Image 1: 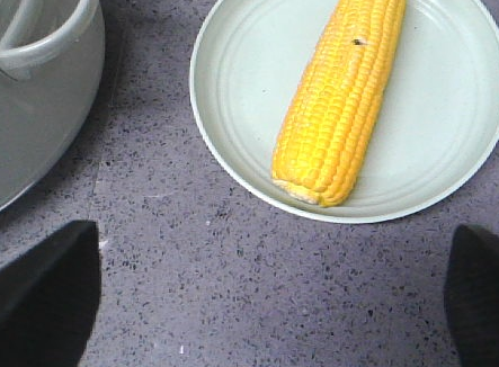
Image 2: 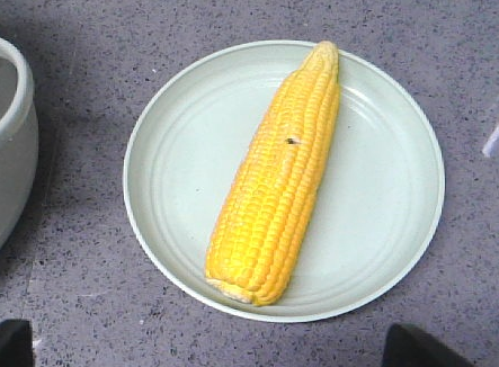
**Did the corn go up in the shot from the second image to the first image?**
Yes.

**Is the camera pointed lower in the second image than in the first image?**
No.

